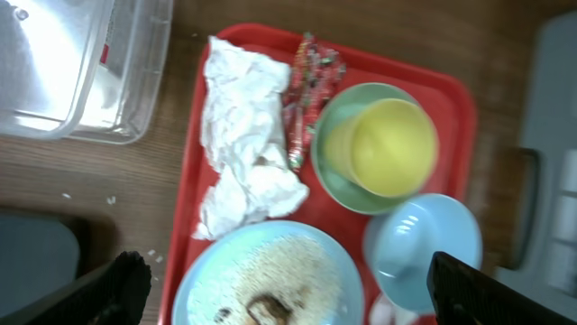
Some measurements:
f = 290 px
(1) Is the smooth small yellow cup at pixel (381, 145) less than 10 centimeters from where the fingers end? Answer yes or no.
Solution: No
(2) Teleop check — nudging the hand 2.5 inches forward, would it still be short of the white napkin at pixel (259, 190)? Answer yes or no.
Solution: Yes
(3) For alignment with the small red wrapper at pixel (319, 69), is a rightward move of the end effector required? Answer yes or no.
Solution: Yes
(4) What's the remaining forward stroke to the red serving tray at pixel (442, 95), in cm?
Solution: 26.4
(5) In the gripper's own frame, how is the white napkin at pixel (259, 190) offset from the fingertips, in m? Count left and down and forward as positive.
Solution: (+0.027, +0.068, +0.159)
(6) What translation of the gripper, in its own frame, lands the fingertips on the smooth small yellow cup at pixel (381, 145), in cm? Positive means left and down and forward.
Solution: (-7.7, +2.1, +15.3)
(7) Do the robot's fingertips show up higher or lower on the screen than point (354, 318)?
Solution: Higher
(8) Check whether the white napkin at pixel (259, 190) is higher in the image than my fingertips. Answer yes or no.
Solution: Yes
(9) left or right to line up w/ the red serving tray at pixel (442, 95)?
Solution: right
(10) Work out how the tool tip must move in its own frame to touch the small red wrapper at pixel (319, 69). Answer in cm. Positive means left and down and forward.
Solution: (-3.0, -2.9, +22.9)
